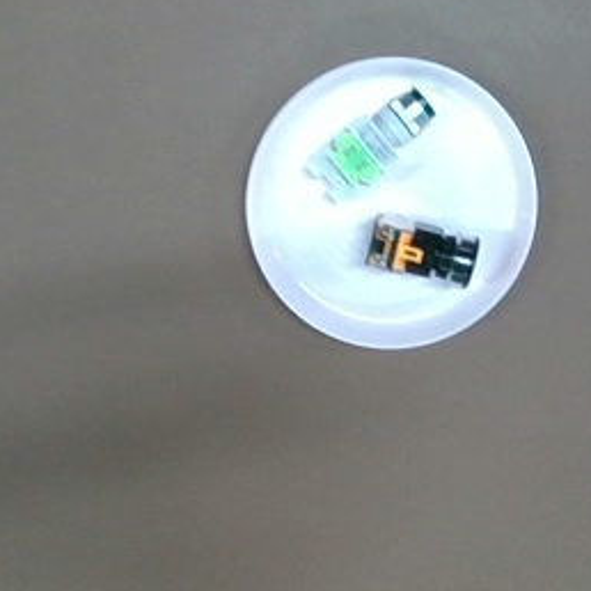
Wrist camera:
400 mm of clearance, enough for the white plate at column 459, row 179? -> Yep
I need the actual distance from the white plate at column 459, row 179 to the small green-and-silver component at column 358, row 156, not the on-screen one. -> Approx. 74 mm
